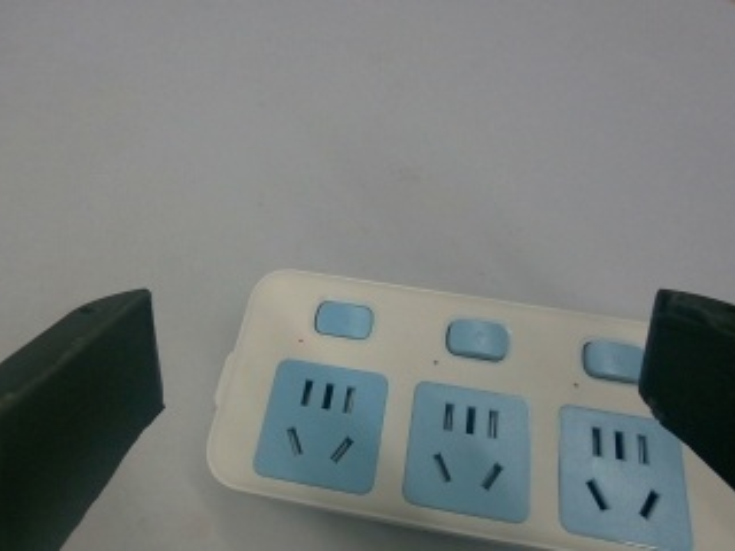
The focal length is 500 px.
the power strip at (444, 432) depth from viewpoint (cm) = 14.2
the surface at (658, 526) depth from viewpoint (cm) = 13.2
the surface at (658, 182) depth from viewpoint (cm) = 22.0
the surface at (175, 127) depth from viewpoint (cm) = 23.4
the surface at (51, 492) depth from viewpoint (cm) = 6.3
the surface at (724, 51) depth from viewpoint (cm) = 25.8
